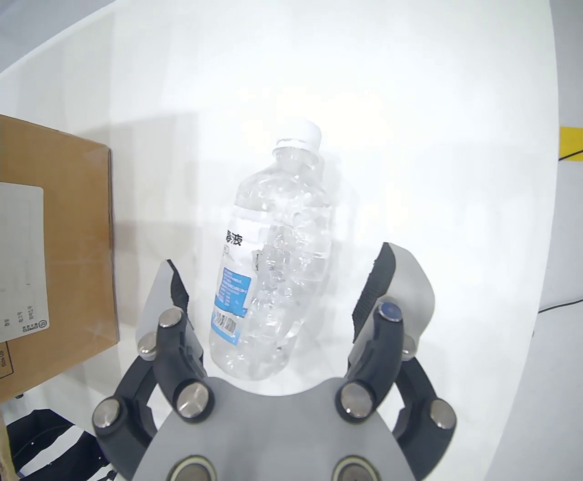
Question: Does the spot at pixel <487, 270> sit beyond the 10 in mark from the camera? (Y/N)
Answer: N

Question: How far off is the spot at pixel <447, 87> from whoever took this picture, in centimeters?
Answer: 14.4

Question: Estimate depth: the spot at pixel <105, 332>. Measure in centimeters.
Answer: 26.2

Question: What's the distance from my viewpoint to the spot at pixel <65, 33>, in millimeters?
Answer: 247

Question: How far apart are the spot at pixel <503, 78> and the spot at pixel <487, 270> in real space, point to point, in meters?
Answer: 0.137

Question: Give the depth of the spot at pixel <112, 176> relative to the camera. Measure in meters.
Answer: 0.247

